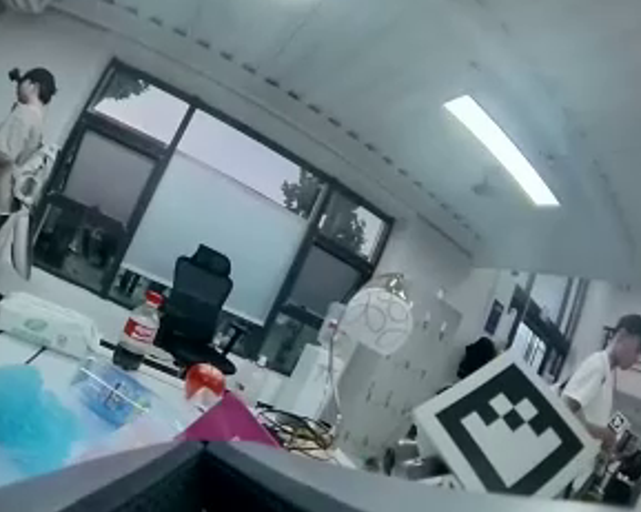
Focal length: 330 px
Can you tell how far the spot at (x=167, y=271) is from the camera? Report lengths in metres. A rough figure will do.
The spot at (x=167, y=271) has a depth from the camera of 2.9 m.

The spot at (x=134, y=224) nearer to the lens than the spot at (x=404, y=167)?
yes

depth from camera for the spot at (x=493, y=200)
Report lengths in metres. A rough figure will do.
The camera is separated from the spot at (x=493, y=200) by 3.5 m.

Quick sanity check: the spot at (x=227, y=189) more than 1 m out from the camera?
yes

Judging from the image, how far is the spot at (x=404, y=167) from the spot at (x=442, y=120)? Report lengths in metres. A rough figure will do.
A straight line from the spot at (x=404, y=167) to the spot at (x=442, y=120) would be 0.9 m long.

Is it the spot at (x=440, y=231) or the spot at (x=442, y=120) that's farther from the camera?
Ranking the spot at (x=440, y=231) and the spot at (x=442, y=120) by depth, the farther comes out as the spot at (x=440, y=231).

